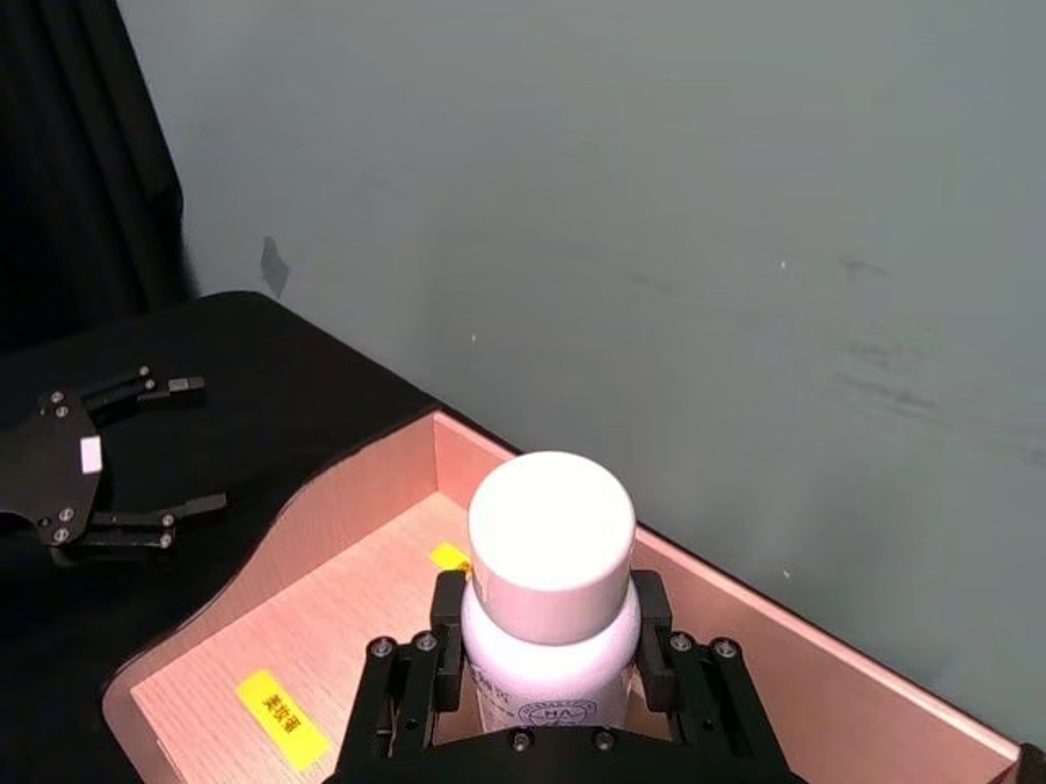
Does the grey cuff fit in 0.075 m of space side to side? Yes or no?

no grey cuff visible

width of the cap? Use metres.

0.031

